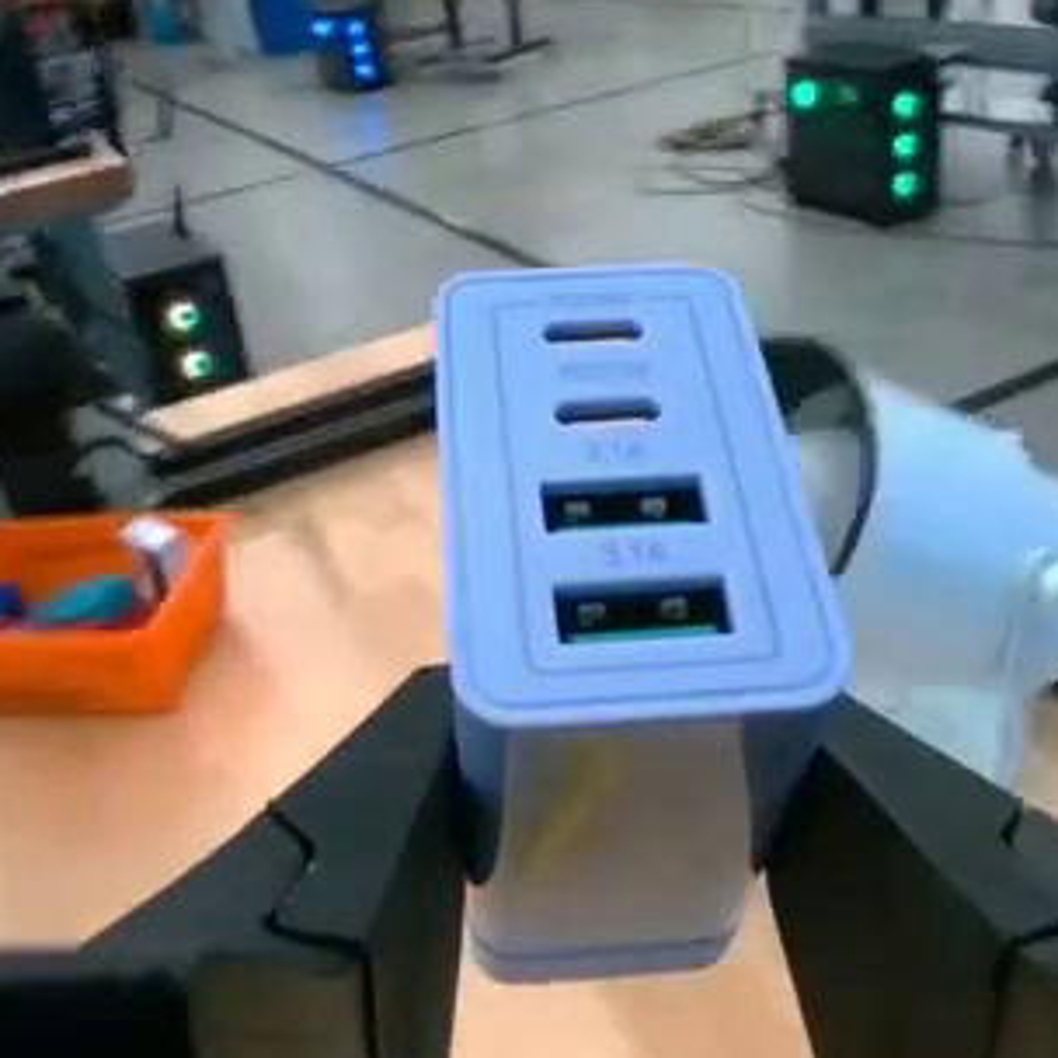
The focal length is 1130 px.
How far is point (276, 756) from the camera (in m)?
0.52
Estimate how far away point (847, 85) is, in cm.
342.5
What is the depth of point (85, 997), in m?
0.03
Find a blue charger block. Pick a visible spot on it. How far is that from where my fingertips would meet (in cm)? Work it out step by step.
Where the fingertips would meet: at (626, 715), depth ≈ 10.9 cm
Blue charger block: at (642, 607), depth ≈ 8.3 cm
Forward = object depth − fingertip depth = 8.3 − 10.9 = -2.6 cm
Right of the fingertips ≈ -0.1 cm
Down from the fingertips ≈ -1.2 cm
Straight-line distance = √(forward² + right² + down²) = √((-2.6)² + (-0.1)² + (-1.2)²) = 2.9 cm
